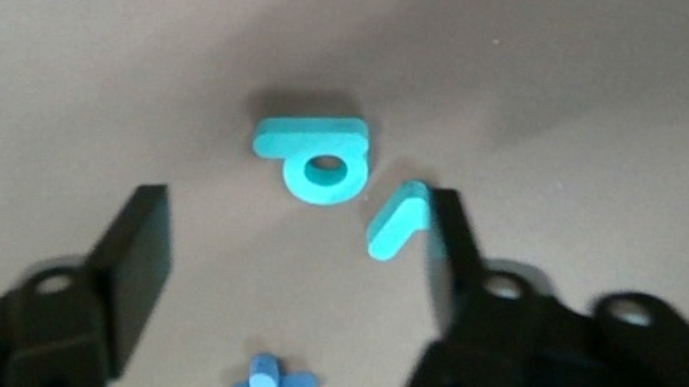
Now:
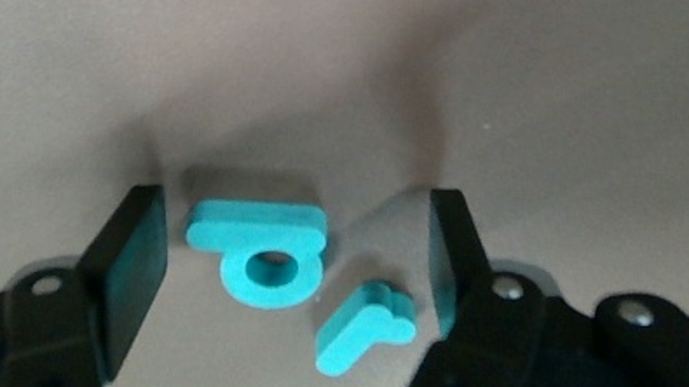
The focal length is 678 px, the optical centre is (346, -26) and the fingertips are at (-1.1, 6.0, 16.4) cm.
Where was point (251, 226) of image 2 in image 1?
[306, 135]
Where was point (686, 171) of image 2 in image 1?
[683, 79]
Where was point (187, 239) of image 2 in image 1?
[254, 149]
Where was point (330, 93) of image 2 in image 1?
[365, 22]
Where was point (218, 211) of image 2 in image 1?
[278, 125]
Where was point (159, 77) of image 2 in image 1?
[223, 18]
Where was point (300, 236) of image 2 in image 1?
[347, 142]
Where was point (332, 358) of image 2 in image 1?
[381, 245]
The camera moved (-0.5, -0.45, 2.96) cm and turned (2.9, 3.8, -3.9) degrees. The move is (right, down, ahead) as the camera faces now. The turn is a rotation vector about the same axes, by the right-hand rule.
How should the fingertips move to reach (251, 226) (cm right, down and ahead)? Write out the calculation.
Same point in image 1: (306, 135)
Lens distortion: small
With the camera's turn undone = (306, 135) rotated by (-2.9, -3.8, 3.9) degrees = (248, 168)
Disparity in y = 168 - 226 = -58 px
Pixels from centre = 168 - (-26) = 194 px
Depth = (focal length · move down - pixels from centre · move ahead) / disparity = (678 · (-0.45) - 194 · 2.96) / (-58) = (-305.1 - 574.24) / (-58) = -879.34 / (-58) = 15.2 cm
Right of the camera = (x - centre x) · depth / focal length = (251 - 346) · 15.2 / 678 = -2.1 cm
Down from the camera = (y - centre y) · depth / focal length = (226 - (-26)) · 15.2 / 678 = 5.6 cm
From the fingertips = (right, down, depth) - fingertips = (-2.1, 5.6, 15.2) - (-1.1, 6.0, 16.4) = (-1.0, -0.4, -1.2) cm
Would the fingertips close on that exact spot? yes
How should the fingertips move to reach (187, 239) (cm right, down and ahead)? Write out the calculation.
Same point in image 1: (254, 149)
Lens distortion: small
With the camera's turn undone = (254, 149) rotated by (-2.9, -3.8, 3.9) degrees = (193, 180)
Disparity in y = 180 - 239 = -59 px
Pixels from centre = 180 - (-26) = 206 px
Depth = (focal length · move down - pixels from centre · move ahead) / disparity = (678 · (-0.45) - 206 · 2.96) / (-59) = (-305.1 - 609.76) / (-59) = -914.86 / (-59) = 15.5 cm
Right of the camera = (x - centre x) · depth / focal length = (187 - 346) · 15.5 / 678 = -3.6 cm
Down from the camera = (y - centre y) · depth / focal length = (239 - (-26)) · 15.5 / 678 = 6.1 cm
From the fingertips = (right, down, depth) - fingertips = (-3.6, 6.1, 15.5) - (-1.1, 6.0, 16.4) = (-2.5, 0.1, -0.9) cm
Would the fingertips close on that exact spot? maybe
